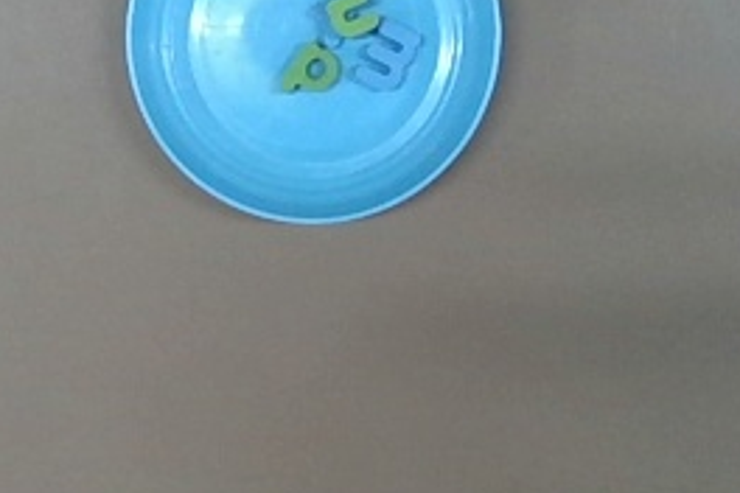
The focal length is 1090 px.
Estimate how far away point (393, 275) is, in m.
0.617
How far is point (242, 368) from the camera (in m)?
0.626
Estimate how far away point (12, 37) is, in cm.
61.1
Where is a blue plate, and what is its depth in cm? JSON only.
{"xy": [214, 121], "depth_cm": 60.3}
